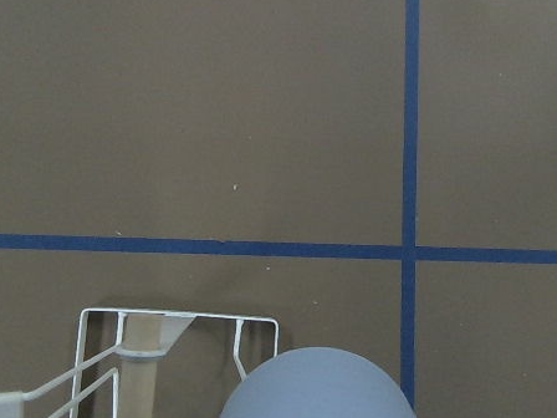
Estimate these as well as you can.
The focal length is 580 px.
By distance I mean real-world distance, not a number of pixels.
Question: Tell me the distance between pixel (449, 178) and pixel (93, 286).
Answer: ~266 mm

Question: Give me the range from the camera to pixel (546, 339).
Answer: ~413 mm

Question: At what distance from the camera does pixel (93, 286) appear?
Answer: ~404 mm

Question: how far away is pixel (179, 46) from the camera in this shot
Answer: ~423 mm

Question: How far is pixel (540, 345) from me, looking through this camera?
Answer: ~412 mm

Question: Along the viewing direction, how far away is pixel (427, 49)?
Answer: ~431 mm

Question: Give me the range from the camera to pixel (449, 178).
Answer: ~422 mm

